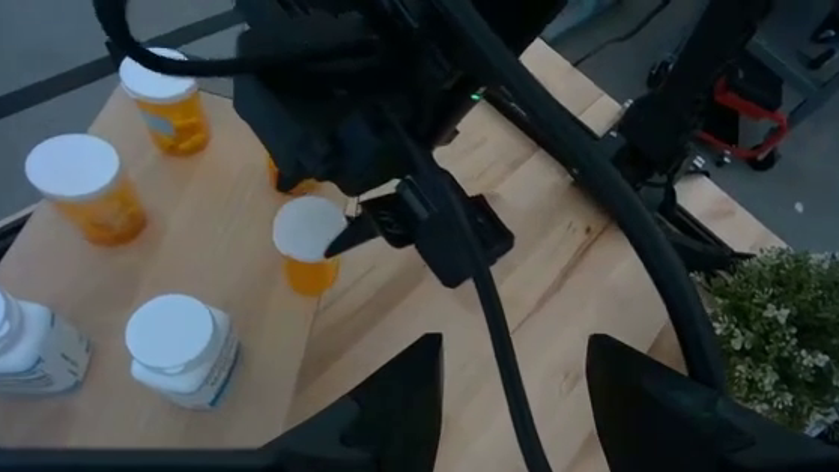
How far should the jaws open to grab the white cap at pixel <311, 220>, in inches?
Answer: 1.4 in.
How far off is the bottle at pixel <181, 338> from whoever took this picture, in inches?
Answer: 9.5 in.
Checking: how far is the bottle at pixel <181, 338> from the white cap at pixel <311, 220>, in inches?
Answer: 3.8 in.
